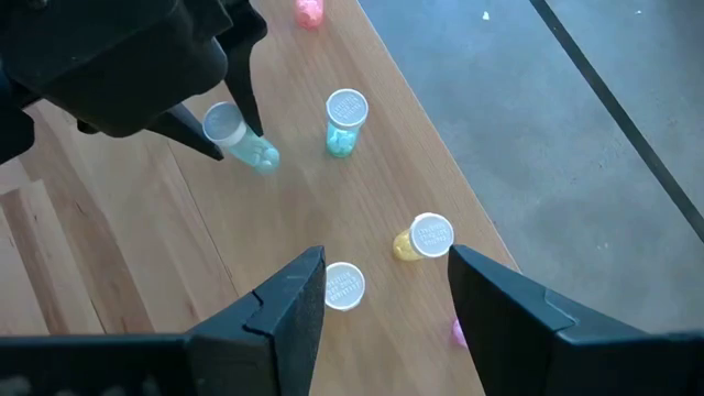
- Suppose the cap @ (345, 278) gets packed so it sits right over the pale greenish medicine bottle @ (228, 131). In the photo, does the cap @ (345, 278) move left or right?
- Left.
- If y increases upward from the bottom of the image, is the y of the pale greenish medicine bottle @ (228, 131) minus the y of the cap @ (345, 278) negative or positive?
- Positive.
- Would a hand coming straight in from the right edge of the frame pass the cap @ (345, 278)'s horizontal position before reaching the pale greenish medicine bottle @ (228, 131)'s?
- Yes.
